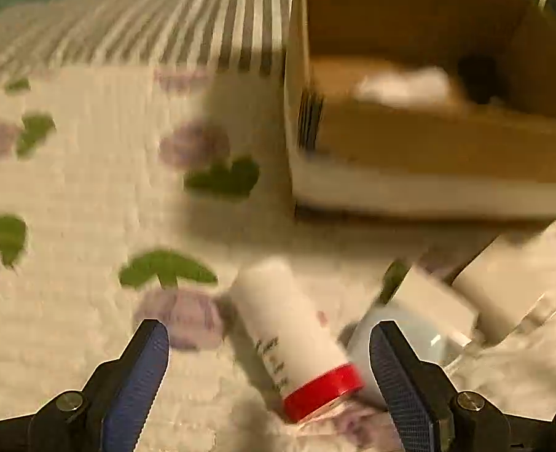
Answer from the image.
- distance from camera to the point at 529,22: 0.251 meters.
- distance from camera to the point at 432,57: 0.321 meters.
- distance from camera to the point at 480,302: 0.203 meters.
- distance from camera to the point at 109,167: 0.233 meters.
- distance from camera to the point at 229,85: 0.286 meters.
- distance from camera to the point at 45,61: 0.287 meters.
